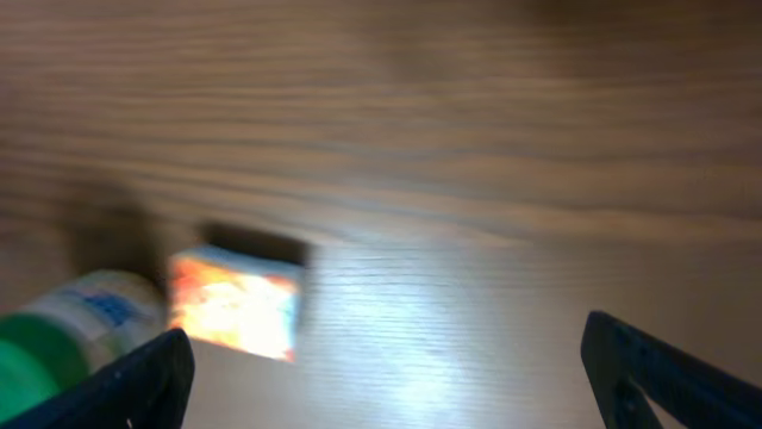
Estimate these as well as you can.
lateral gap from the jaws to the green-lidded jar = 154 millimeters to the left
remaining stroke from the gripper tips to the green-lidded jar = 95 millimeters
